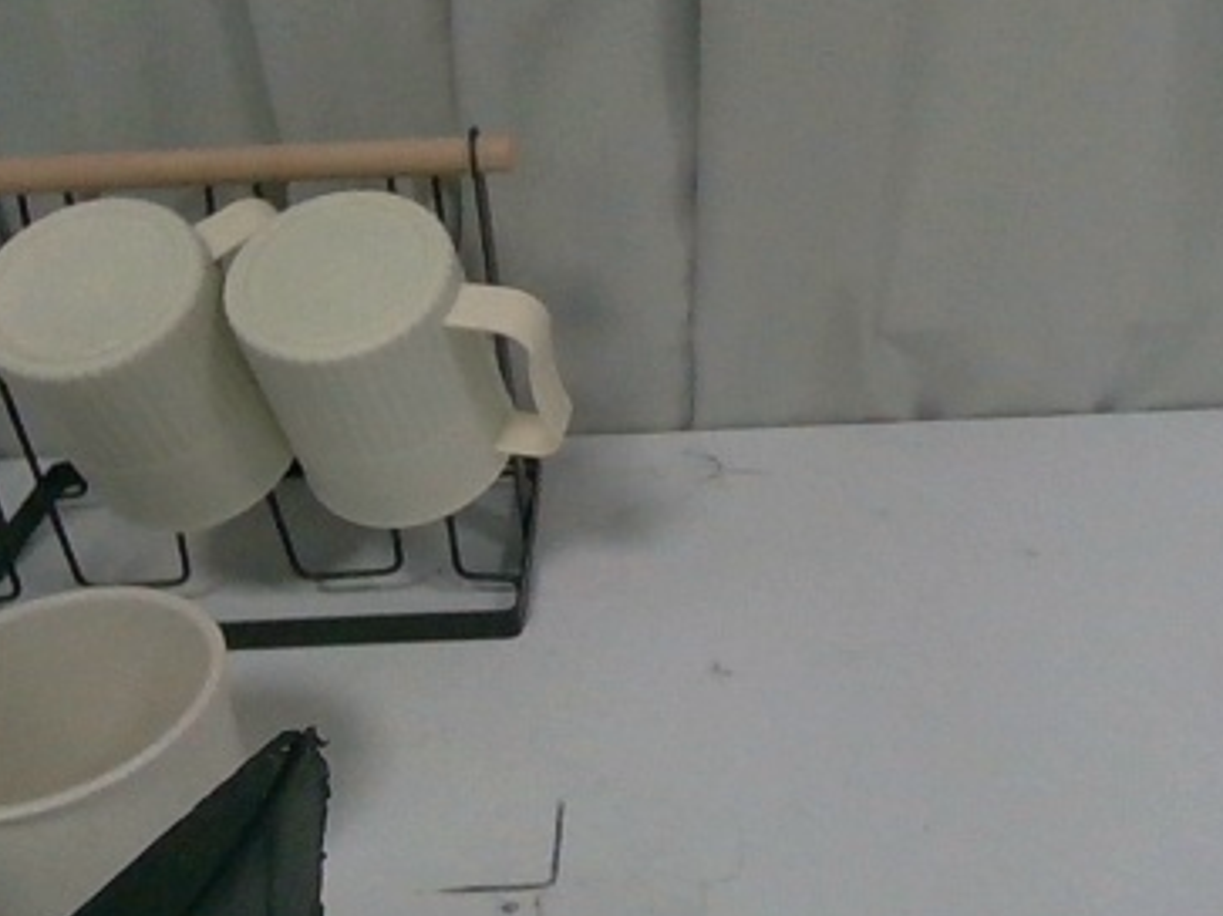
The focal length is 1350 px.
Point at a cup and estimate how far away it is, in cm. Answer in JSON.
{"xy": [358, 321], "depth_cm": 42.1}
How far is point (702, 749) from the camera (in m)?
0.463
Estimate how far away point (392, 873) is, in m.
0.419
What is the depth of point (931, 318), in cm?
60.5
